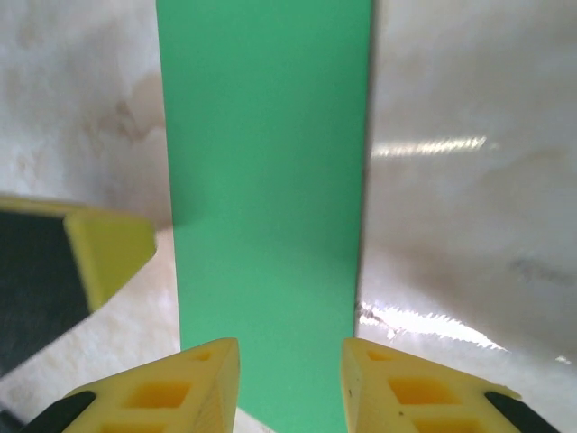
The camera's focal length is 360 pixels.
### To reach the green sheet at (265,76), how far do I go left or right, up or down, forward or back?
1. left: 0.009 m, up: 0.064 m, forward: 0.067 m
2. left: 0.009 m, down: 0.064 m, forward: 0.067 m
1.

